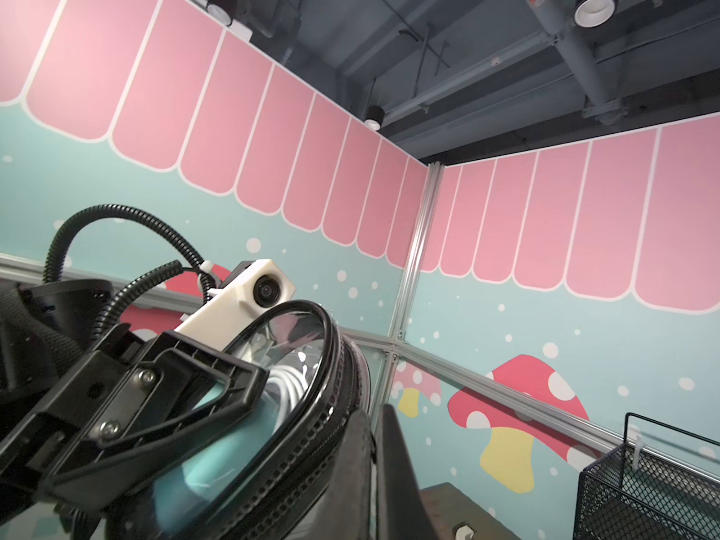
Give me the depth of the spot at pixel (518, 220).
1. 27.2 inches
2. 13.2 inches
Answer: 1. 27.2 inches
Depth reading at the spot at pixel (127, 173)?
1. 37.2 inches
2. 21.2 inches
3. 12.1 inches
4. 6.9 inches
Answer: 2. 21.2 inches
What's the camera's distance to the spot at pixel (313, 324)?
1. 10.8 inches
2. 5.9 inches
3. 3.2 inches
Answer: 2. 5.9 inches
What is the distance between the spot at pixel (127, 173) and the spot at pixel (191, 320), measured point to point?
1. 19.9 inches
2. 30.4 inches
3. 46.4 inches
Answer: 1. 19.9 inches
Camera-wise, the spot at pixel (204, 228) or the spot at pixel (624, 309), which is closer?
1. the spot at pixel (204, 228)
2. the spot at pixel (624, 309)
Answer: 2. the spot at pixel (624, 309)
